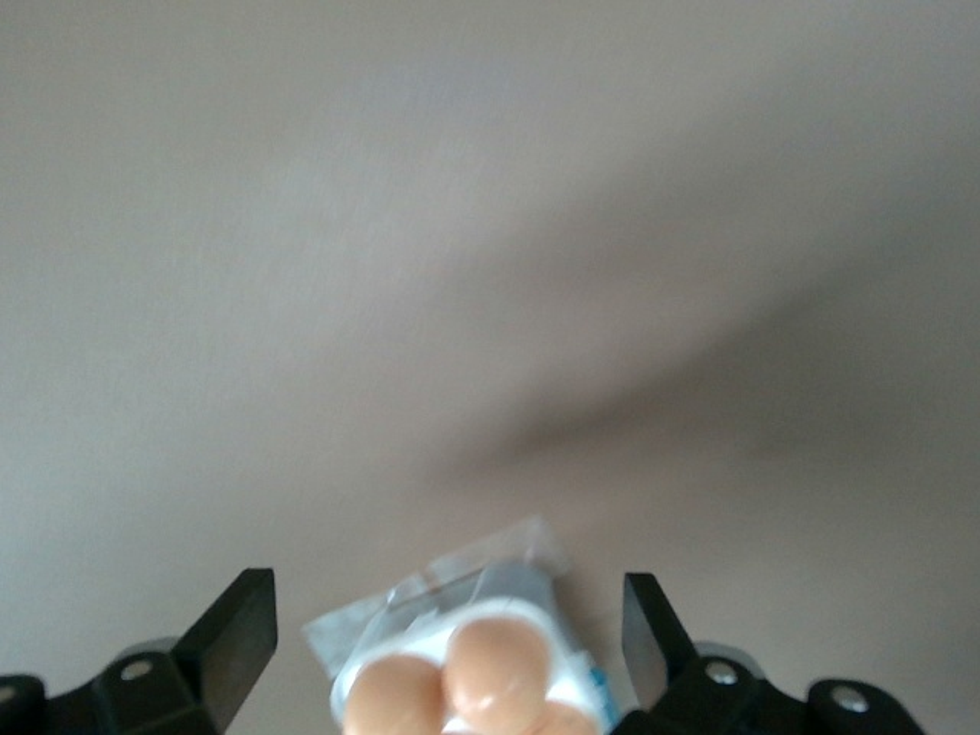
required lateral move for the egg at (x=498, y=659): right
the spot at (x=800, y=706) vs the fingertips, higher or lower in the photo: lower
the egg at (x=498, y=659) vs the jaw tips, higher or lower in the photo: lower
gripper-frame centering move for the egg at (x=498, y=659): right: 0.01 metres and down: 0.05 metres
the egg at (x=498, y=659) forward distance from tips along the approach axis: 0.05 metres
